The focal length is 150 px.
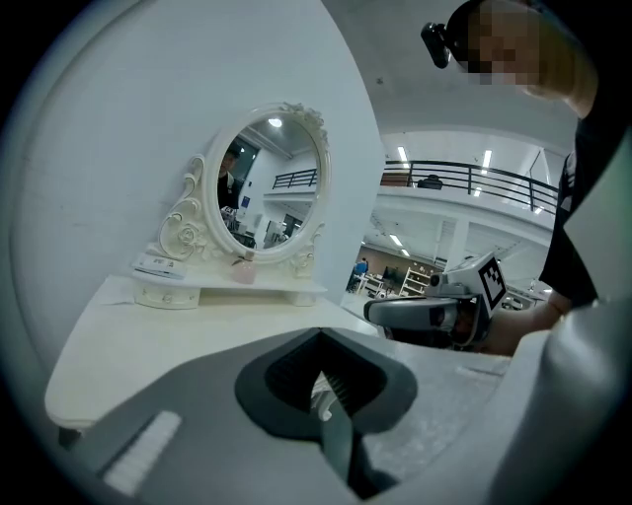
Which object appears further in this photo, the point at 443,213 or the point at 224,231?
the point at 443,213

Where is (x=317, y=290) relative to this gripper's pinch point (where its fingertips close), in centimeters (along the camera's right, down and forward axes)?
(-0.9, 12.2, 57.7)

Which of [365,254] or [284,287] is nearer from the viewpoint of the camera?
[284,287]

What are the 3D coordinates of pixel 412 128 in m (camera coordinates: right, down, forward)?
(2.548, -3.374, 2.909)

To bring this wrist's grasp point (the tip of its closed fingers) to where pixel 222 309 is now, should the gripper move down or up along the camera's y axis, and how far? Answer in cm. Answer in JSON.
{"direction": "down", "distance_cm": 12.4}

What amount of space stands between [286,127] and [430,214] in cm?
304.2

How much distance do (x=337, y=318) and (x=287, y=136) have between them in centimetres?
83.6

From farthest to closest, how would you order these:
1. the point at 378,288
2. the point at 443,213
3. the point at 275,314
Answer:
the point at 378,288, the point at 443,213, the point at 275,314

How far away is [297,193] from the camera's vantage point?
0.66 meters

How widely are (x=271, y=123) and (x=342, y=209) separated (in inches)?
22.88

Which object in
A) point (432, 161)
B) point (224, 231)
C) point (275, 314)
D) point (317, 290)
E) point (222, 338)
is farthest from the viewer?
point (432, 161)

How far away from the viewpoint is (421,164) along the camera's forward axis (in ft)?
9.13

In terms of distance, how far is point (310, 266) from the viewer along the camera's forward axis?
0.78m

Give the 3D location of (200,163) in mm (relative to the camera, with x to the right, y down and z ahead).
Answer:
(-337, -261, 326)

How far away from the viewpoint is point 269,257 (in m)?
0.59

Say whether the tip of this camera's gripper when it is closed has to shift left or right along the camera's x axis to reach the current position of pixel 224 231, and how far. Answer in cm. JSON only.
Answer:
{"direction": "left", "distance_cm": 31.4}

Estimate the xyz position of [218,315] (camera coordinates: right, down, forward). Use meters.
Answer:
(-0.291, 0.182, 0.372)

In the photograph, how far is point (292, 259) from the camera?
697 mm

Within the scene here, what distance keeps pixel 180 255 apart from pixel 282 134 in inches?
23.07

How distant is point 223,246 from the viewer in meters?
0.45

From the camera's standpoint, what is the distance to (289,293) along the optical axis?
0.65 meters

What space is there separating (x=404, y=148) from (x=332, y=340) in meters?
5.38

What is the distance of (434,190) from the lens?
89.91 inches

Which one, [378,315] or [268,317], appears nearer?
[378,315]

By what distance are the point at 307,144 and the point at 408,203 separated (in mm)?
2764

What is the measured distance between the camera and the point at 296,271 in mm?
732

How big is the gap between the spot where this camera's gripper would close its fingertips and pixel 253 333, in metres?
0.36
